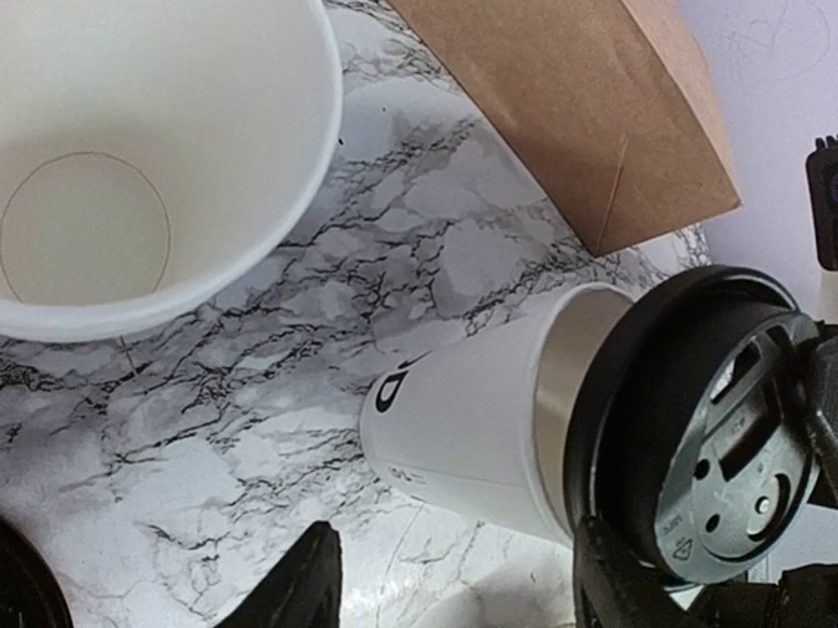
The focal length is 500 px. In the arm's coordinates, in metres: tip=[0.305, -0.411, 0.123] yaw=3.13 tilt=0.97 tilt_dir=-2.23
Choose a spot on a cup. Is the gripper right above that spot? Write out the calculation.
Cup: at (179, 167)
Going straight down, the gripper lands at: (266, 487)
Offset right in the image ≈ -0.053 m
Offset up in the image ≈ 0.099 m
Image right, in the arm's axes = (cos(yaw), sin(yaw)) = (cos(3.13), sin(3.13)) = (-1.000, 0.012)
Image up, in the arm's axes = (-sin(yaw), cos(yaw)) = (-0.012, -1.000)
Move = offset right · image right + offset up · image up = -0.053 · (-1.000, 0.012) + 0.099 · (-0.012, -1.000) = (0.052, -0.100) m
New position = tip + move = (0.305, -0.411) + (0.052, -0.100) = (0.357, -0.511) m
Distance to move = √(0.052² + (-0.100)²) = 0.113 m
Lined up (within 0.02 m)? 0.113 ≥ 0.02, so no
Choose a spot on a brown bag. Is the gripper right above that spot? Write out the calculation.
Brown bag: at (546, 15)
Going straight down, the gripper lands at: (266, 487)
Offset right in the image ≈ 0.103 m
Offset up in the image ≈ 0.240 m
Image right, in the arm's axes = (cos(yaw), sin(yaw)) = (cos(3.13), sin(3.13)) = (-1.000, 0.012)
Image up, in the arm's axes = (-sin(yaw), cos(yaw)) = (-0.012, -1.000)
Move = offset right · image right + offset up · image up = 0.103 · (-1.000, 0.012) + 0.240 · (-0.012, -1.000) = (-0.106, -0.239) m
New position = tip + move = (0.305, -0.411) + (-0.106, -0.239) = (0.199, -0.650) m
Distance to move = √((-0.106)² + (-0.239)²) = 0.261 m
Lined up (within 0.02 m)? 0.261 ≥ 0.02, so no
